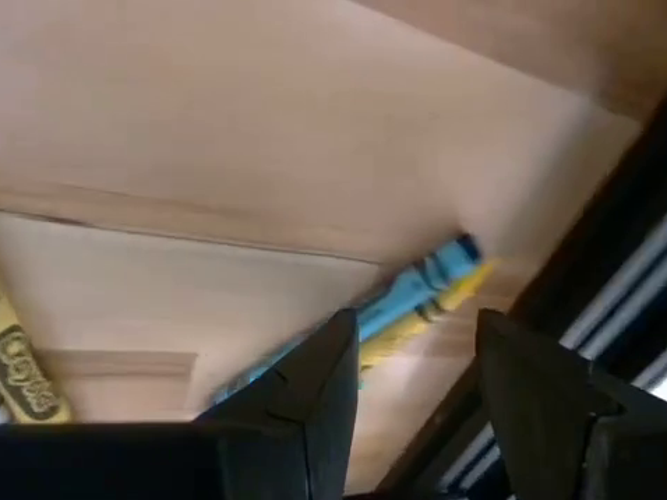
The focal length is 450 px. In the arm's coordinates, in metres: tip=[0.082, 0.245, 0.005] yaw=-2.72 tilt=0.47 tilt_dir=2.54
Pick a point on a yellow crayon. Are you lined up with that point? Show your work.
Yellow crayon: pixel (408, 328)
Going straight down, the gripper lands at: (413, 298)
Offset right in the image ≈ -0.001 m
Offset up in the image ≈ -0.010 m
Image right, in the arm's axes = (cos(yaw), sin(yaw)) = (cos(-2.72), sin(-2.72)) = (-0.912, -0.409)
Image up, in the arm's axes = (-sin(yaw), cos(yaw)) = (0.409, -0.912)
Move = offset right × image right + offset up × image up = -0.001 × (-0.912, -0.409) + (-0.010) × (0.409, -0.912) = (-0.003, 0.010) m
Target = tip + move = (0.082, 0.245) + (-0.003, 0.010) = (0.079, 0.255) m
Distance to move = √((-0.003)² + 0.010²) = 0.010 m
Lined up (within 0.02 m)? 0.010 < 0.02, so yes
